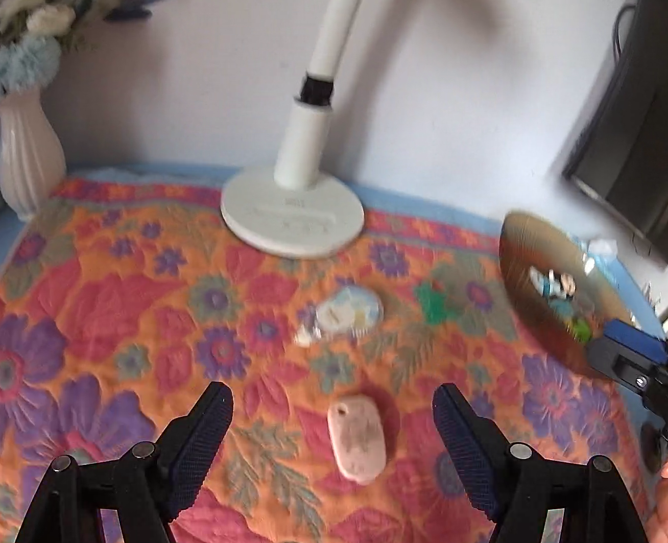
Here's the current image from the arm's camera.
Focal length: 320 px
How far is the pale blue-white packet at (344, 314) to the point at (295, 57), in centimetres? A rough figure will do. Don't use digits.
Twenty-nine centimetres
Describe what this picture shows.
A gripper with two black jaws reaches over a table covered in a bright floral cloth, with a pale pink oblong object, a small clear and whitish packet, a green item, a white stand, a vase of flowers and a bowl of small things on it.
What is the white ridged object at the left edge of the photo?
It is a white vase holding flowers.
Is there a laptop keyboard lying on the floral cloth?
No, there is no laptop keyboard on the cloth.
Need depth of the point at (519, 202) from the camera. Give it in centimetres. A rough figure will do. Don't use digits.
Forty-seven centimetres
